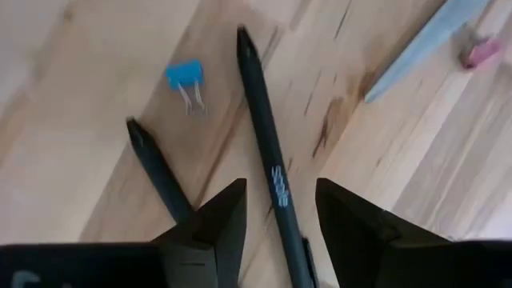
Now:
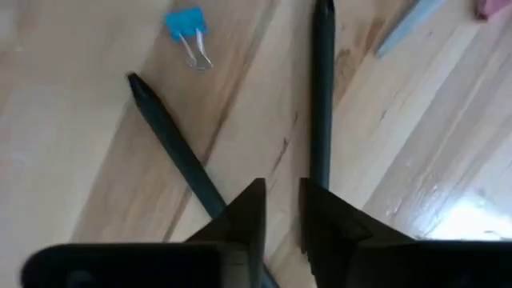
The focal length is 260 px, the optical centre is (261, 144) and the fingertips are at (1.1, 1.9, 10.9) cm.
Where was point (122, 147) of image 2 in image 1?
[117, 188]
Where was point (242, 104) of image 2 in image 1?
[236, 148]
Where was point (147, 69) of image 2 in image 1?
[147, 114]
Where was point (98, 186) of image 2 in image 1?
[90, 226]
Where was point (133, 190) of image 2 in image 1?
[124, 232]
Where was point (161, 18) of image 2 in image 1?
[162, 69]
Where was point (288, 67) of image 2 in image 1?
[284, 113]
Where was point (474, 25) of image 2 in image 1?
[465, 73]
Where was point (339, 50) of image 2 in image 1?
[331, 98]
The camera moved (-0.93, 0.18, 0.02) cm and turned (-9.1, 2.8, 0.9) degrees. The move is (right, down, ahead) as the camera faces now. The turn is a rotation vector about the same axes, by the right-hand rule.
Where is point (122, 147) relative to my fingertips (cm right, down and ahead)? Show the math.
Match in image 1: (117, 188)
Lens distortion: small
Without the rotation = (117, 188) rotated by (9.1, -2.8, -0.9) degrees = (103, 149)
Parallax in x = 103 − 122 = -19 px
Pixels from centre = 103 − 261 = -158 px
Depth = (focal length × move right − pixels from centre × move ahead) ÷ parallax = (260 × (-0.93) − (-158) × 0.02) ÷ (-19) = (-241.8 − (-3.16)) ÷ (-19) = -238.64 ÷ (-19) = 12.6 cm
Right of the camera = (x − centre x) × depth ÷ focal length = (122 − 261) × 12.6 ÷ 260 = -6.7 cm
Down from the camera = (y − centre y) × depth ÷ focal length = (147 − 144) × 12.6 ÷ 260 = 0.1 cm
Offset = (right, down, depth) − fingertips = (-6.7, 0.1, 12.6) − (1.1, 1.9, 10.9) = (-7.8, -1.8, 1.7) cm
Would closing now pinch that exact spot? no
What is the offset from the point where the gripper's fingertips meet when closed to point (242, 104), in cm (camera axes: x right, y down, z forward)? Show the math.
Match in image 1: (236, 148)
Lens distortion: small
Without the rotation = (236, 148) rotated by (9.1, -2.8, -0.9) degrees = (222, 107)
Parallax in x = 222 − 242 = -20 px
Pixels from centre = 222 − 261 = -39 px
Depth = (focal length × move right − pixels from centre × move ahead) ÷ parallax = (260 × (-0.93) − (-39) × 0.02) ÷ (-20) = (-241.8 − (-0.78)) ÷ (-20) = -241.02 ÷ (-20) = 12.1 cm
Right of the camera = (x − centre x) × depth ÷ focal length = (242 − 261) × 12.1 ÷ 260 = -0.9 cm
Down from the camera = (y − centre y) × depth ÷ focal length = (104 − 144) × 12.1 ÷ 260 = -1.9 cm
Offset = (right, down, depth) − fingertips = (-0.9, -1.9, 12.1) − (1.1, 1.9, 10.9) = (-2.0, -3.8, 1.2) cm
Would closing now pinch that exact spot? no
